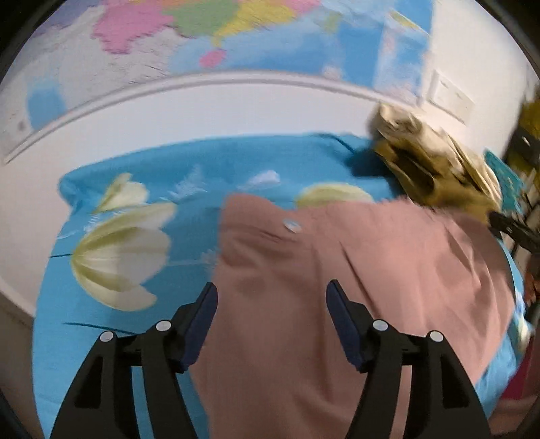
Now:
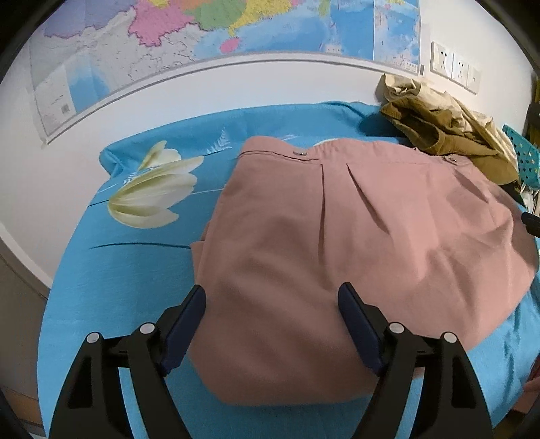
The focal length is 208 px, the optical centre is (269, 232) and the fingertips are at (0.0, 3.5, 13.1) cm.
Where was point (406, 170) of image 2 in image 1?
[399, 238]
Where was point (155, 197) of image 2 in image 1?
[125, 263]
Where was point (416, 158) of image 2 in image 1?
[410, 221]
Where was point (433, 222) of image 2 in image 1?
[421, 299]
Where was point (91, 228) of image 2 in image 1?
[59, 294]
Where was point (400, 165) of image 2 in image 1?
[393, 233]
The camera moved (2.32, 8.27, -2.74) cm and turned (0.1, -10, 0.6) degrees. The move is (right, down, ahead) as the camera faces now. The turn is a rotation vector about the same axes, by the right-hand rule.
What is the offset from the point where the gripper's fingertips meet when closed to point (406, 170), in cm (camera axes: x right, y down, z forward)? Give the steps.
Match in image 1: (399, 238)
Lens distortion: too large to triangulate
Estimated depth ≈ 19.5 cm
Right of the camera ≈ 15.8 cm
Down from the camera ≈ -7.1 cm
Offset = (right, down, depth) − fingertips = (15.8, -7.1, 19.5) − (0.0, 3.5, 13.1) = (15.8, -10.6, 6.4) cm
Between the fingers? no
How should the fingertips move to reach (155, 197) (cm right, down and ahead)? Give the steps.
Match in image 1: (125, 263)
Lens distortion: too large to triangulate
Estimated depth ≈ 24.3 cm
Right of the camera ≈ -15.3 cm
Down from the camera ≈ -4.6 cm
Offset = (right, down, depth) − fingertips = (-15.3, -4.6, 24.3) − (0.0, 3.5, 13.1) = (-15.3, -8.1, 11.2) cm
Between the fingers? no
